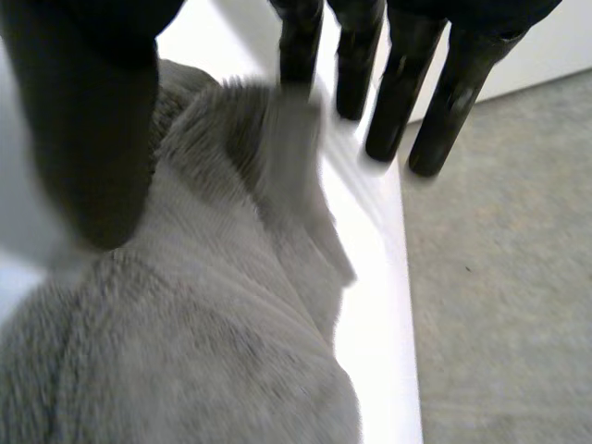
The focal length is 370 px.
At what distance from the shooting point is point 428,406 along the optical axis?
544 mm

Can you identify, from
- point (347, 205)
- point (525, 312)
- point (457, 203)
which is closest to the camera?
point (347, 205)

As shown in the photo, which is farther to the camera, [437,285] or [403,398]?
[437,285]

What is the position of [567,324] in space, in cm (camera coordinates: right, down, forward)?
(38.9, 14.9, 51.0)

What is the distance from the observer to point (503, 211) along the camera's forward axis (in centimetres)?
63.0

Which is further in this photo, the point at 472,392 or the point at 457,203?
the point at 457,203

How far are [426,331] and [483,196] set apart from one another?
0.874ft

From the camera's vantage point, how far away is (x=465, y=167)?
70.5 cm

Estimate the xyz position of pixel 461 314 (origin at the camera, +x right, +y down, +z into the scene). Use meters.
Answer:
(0.271, 0.155, 0.585)

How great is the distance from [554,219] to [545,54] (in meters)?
0.304

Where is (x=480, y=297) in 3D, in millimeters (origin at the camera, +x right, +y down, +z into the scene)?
(302, 126, 582)

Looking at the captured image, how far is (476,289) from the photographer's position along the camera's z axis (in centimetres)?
59.0

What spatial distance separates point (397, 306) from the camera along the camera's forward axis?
21.63 inches

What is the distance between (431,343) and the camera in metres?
0.585

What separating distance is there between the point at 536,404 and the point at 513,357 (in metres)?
0.062

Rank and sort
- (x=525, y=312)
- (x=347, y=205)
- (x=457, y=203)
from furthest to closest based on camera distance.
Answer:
1. (x=457, y=203)
2. (x=525, y=312)
3. (x=347, y=205)

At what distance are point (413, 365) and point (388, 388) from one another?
14.8 centimetres

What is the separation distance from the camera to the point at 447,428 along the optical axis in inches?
20.52

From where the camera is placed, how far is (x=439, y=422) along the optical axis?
0.529 m

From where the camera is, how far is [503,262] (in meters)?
0.591

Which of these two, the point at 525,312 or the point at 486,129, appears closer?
the point at 525,312

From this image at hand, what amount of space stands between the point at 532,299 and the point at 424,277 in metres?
0.163

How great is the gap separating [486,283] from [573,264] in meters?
0.123
